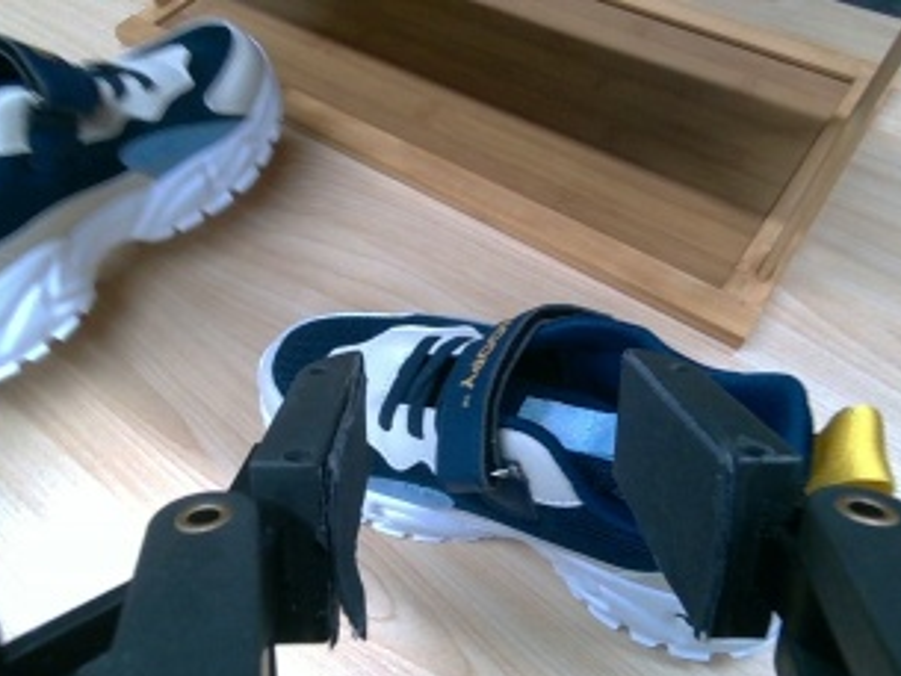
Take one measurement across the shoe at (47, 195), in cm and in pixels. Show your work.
Real size ≈ 11.5 cm
Endpoints: (38, 50), (57, 339)
Size in pixels = √((57 − 38)² + (339 − 50)²) = 290 px
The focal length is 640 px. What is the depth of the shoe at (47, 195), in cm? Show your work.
Distance = focal length × real size ÷ size in pixels = 640 × 11.5 ÷ 290 = 25.4 cm
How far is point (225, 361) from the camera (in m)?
0.318
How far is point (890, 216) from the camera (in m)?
0.336
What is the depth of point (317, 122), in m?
0.392
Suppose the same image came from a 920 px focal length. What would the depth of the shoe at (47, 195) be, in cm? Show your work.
Distance = focal length × real size ÷ size in pixels = 920 × 11.5 ÷ 290 = 36.5 cm
